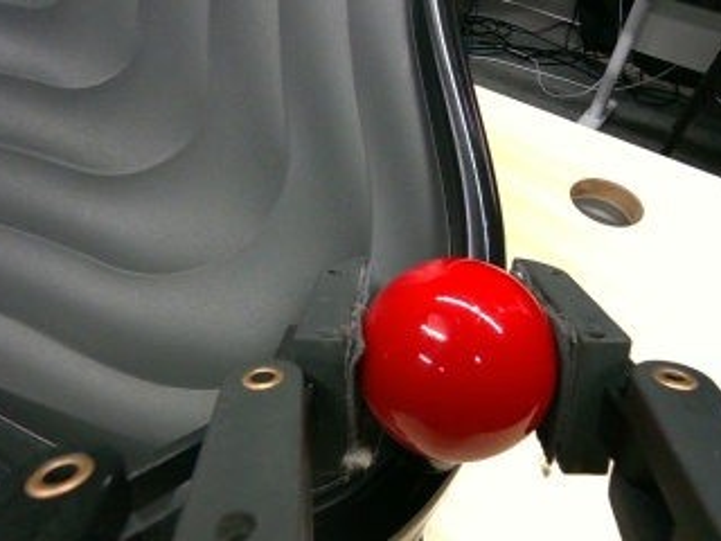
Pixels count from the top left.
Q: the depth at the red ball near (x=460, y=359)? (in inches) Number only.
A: 3.0
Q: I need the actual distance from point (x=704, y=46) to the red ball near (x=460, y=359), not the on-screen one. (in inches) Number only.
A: 62.7
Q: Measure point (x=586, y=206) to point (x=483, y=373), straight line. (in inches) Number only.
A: 11.6
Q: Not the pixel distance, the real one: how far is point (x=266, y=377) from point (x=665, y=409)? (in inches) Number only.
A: 2.2
